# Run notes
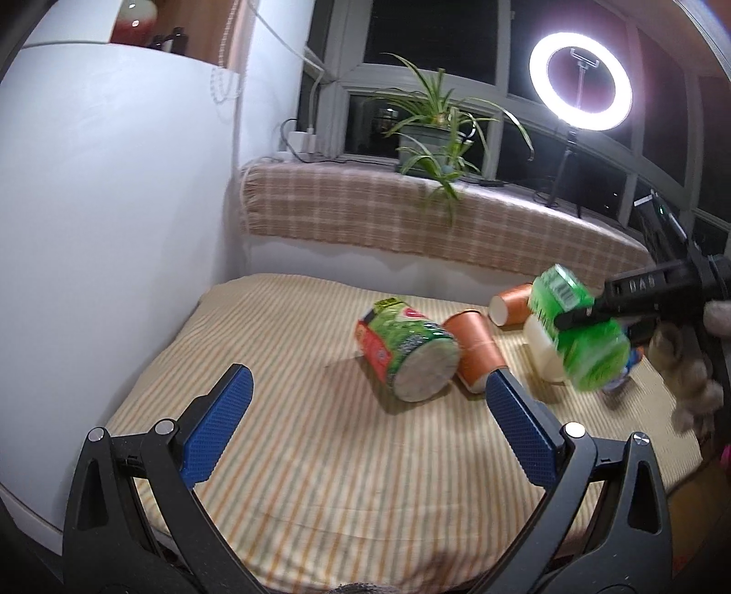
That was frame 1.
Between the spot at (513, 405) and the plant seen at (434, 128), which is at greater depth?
plant seen at (434, 128)
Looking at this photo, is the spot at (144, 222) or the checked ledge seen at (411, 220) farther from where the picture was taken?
checked ledge seen at (411, 220)
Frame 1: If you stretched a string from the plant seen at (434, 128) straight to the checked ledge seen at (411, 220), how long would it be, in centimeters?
21.5
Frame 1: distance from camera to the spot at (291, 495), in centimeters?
17.0
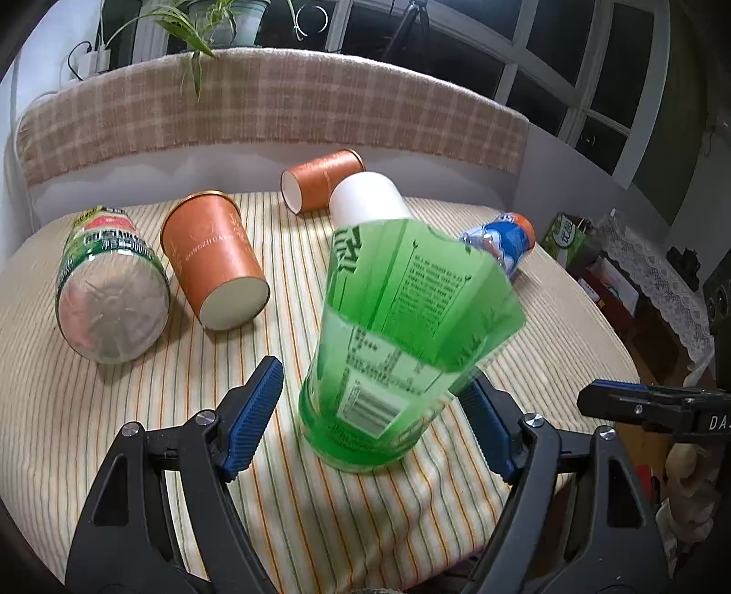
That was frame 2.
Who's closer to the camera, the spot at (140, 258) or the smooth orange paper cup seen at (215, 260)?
spot at (140, 258)
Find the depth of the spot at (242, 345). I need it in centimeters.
17.4
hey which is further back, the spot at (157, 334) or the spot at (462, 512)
spot at (157, 334)
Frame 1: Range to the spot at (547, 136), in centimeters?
96.6
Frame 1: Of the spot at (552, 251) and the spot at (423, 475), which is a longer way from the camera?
spot at (552, 251)
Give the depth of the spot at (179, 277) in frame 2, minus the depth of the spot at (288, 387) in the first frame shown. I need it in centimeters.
-11.8
